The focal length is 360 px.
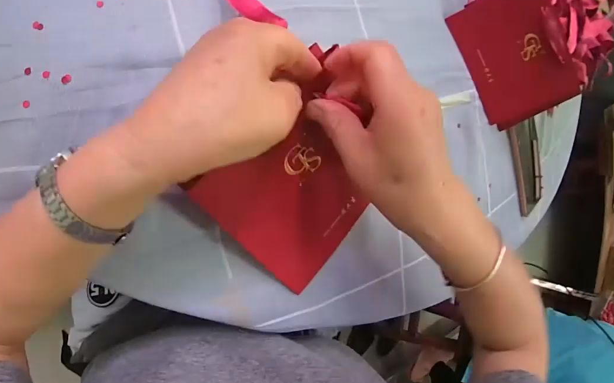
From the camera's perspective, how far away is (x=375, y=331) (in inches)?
56.93

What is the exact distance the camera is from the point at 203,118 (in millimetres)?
142

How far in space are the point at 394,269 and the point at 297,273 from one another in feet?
0.377

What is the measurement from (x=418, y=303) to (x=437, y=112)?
23.8cm

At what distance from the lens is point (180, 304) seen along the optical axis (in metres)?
0.246

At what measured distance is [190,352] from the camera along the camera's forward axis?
0.835ft

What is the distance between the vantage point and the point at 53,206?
13.7 cm

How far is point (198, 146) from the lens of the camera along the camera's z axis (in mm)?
144

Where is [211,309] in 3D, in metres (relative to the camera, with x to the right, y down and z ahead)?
(-0.070, 0.091, 0.258)

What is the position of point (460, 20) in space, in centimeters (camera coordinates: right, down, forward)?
(19.2, -19.3, 36.4)

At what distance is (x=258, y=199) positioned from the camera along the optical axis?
0.242m

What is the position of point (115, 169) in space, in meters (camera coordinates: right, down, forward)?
(-0.080, -0.009, 0.136)

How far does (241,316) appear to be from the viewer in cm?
27.1

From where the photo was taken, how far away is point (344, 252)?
0.310 m

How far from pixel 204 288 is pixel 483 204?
1.124 ft
